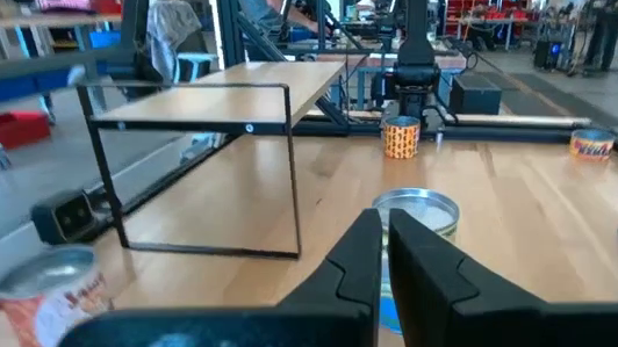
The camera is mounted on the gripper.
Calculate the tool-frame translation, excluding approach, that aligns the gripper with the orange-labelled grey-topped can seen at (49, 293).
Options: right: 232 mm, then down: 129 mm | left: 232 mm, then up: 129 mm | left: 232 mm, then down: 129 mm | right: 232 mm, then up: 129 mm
left: 232 mm, then down: 129 mm
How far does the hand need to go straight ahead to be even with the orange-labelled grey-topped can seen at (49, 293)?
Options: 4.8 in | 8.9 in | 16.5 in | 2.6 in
4.8 in
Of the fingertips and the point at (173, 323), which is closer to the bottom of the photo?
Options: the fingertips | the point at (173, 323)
the point at (173, 323)
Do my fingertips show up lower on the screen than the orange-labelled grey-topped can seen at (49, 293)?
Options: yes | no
no
